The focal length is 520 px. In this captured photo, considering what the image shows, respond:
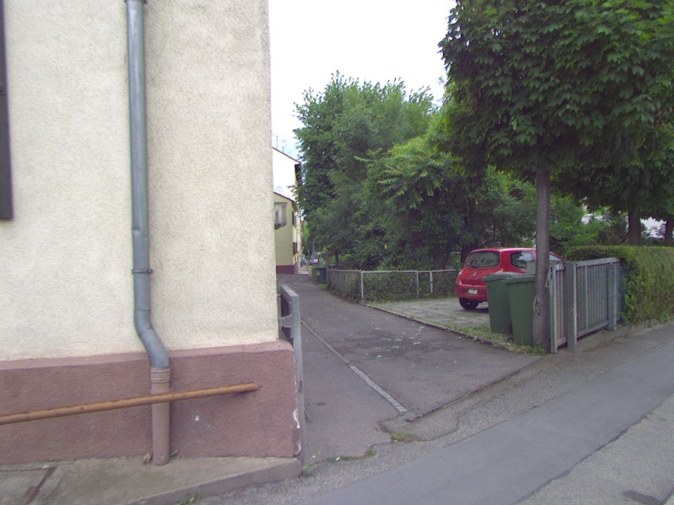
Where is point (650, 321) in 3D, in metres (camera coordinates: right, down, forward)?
(6.24, 1.34, 10.49)

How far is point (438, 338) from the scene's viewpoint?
9074 mm

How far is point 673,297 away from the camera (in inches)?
458

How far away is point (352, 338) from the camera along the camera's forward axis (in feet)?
31.6

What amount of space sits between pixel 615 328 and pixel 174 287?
26.6 ft

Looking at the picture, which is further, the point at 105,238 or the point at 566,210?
the point at 566,210

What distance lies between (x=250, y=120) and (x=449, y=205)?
15946 millimetres

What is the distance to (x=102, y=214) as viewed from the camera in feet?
10.6

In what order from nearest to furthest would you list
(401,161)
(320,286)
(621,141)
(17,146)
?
1. (17,146)
2. (621,141)
3. (401,161)
4. (320,286)

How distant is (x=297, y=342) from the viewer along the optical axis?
9.10 metres

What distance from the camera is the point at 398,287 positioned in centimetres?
1776

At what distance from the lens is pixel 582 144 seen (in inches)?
270

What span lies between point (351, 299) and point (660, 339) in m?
10.1

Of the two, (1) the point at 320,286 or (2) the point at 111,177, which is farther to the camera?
(1) the point at 320,286

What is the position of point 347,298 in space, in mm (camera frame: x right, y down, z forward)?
(357, 1552, 18296)

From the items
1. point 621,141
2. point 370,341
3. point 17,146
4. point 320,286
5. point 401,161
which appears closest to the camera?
point 17,146

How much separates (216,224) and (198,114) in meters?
0.69

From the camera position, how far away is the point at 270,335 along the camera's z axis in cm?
993

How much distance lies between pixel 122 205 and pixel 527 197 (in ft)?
54.1

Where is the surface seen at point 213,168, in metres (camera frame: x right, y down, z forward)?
(-0.80, -0.52, 3.38)

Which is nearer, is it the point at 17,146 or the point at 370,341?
the point at 17,146

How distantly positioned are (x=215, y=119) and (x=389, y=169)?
49.9 feet

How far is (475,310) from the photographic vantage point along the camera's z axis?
39.1ft
